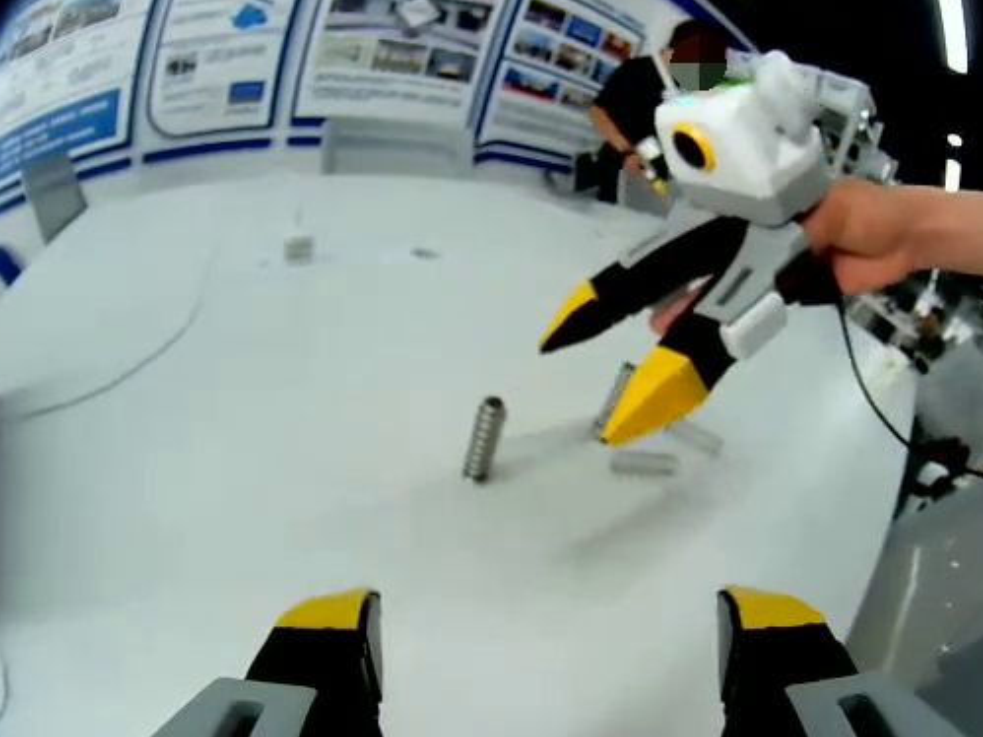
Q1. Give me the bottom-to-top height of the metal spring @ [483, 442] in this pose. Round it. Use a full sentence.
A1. The metal spring @ [483, 442] stands 6 centimetres high.

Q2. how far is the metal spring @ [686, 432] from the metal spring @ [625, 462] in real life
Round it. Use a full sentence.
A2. The distance separating the metal spring @ [625, 462] and the metal spring @ [686, 432] is roughly 8 centimetres.

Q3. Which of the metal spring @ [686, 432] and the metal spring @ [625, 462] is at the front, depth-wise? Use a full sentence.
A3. Out of the metal spring @ [686, 432] and the metal spring @ [625, 462], closest to the camera is the metal spring @ [625, 462].

